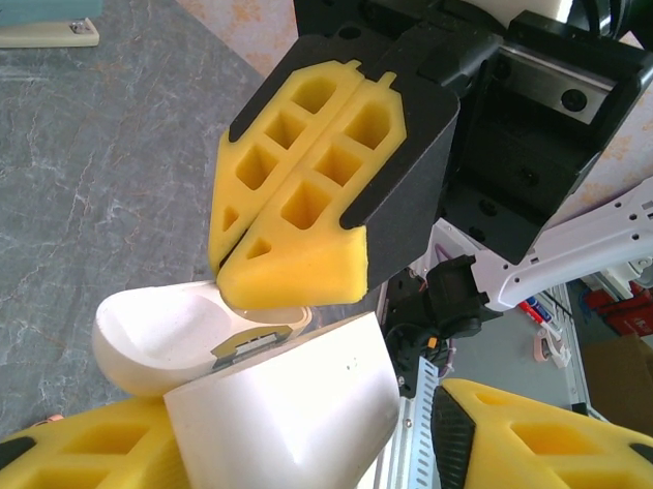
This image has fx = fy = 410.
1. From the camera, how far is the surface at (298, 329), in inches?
4.3
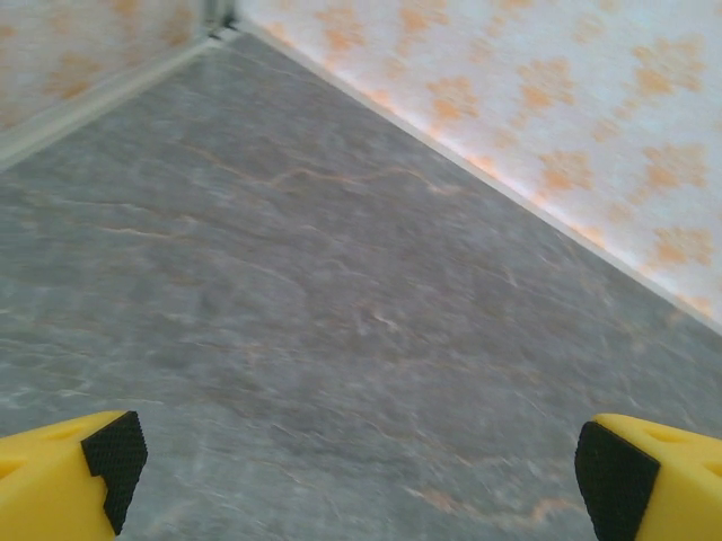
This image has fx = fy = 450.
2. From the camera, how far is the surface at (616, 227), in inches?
18.9
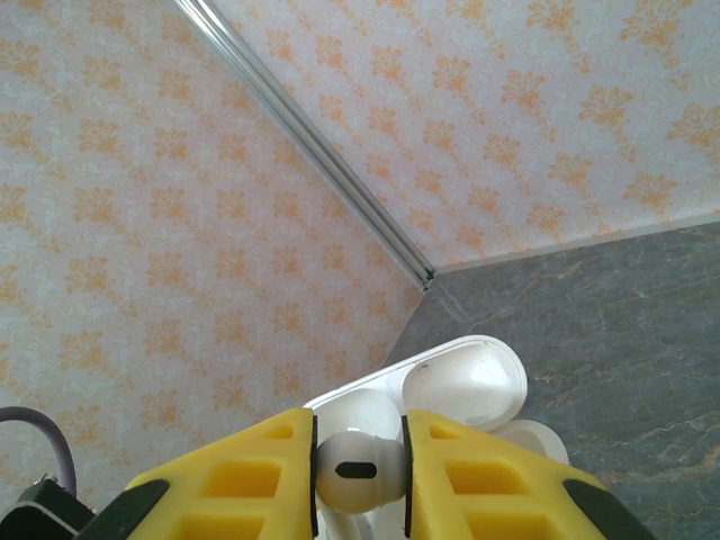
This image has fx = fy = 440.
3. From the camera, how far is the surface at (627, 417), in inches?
15.3
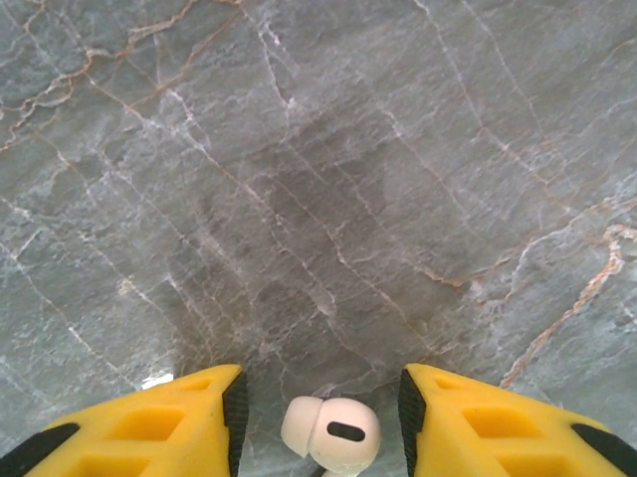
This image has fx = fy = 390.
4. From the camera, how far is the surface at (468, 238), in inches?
3.5
